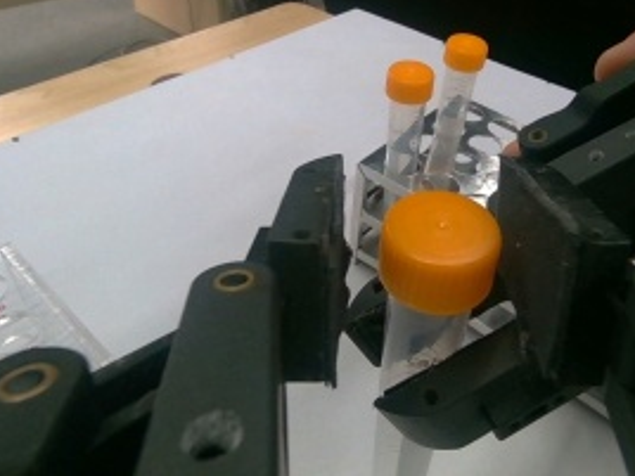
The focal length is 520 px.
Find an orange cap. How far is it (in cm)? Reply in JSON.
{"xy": [441, 238], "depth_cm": 7.9}
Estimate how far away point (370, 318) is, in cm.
11.7
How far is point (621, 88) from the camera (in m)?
0.13
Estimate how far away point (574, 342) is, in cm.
7.4
